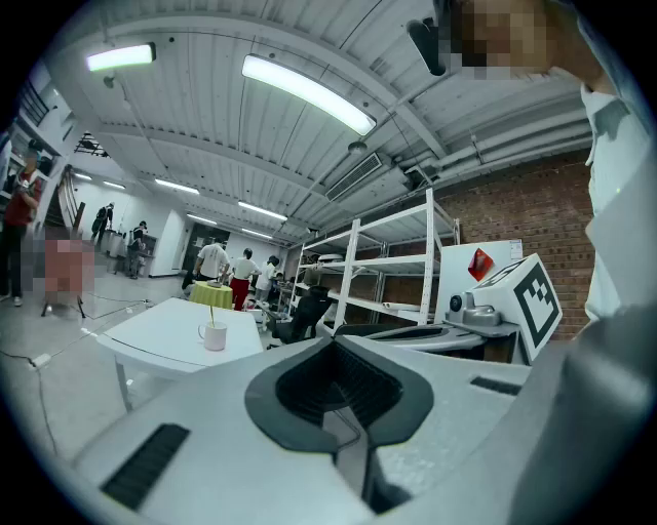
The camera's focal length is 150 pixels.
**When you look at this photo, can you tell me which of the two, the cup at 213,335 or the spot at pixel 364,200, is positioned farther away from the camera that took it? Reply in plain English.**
Depth comparison of the cup at 213,335 and the spot at pixel 364,200: the farther is the spot at pixel 364,200.

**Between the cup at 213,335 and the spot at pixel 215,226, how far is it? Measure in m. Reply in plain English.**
The actual distance between the spot at pixel 215,226 and the cup at 213,335 is close to 6.594 m.

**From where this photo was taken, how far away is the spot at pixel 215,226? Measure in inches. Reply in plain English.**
Measured from the camera, the spot at pixel 215,226 is 208.4 in away.

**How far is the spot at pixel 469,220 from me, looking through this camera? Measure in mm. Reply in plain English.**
From the lens, the spot at pixel 469,220 is about 1331 mm away.

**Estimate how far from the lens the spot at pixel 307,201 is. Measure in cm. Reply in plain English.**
The spot at pixel 307,201 lies at roughly 354.5 cm from the camera.

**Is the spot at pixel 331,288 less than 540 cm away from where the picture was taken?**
yes

